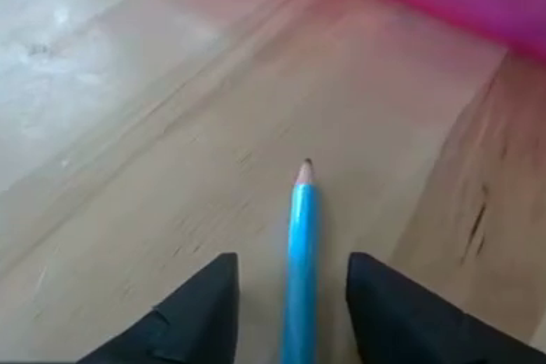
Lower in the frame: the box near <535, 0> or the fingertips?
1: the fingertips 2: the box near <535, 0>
1

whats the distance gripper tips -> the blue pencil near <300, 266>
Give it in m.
0.007 m.

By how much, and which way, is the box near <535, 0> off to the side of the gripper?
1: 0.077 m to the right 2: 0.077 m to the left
1

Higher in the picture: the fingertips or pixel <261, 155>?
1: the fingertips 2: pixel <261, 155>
2

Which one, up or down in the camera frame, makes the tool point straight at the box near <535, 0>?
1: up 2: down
1

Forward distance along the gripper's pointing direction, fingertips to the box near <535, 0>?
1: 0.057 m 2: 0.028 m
1

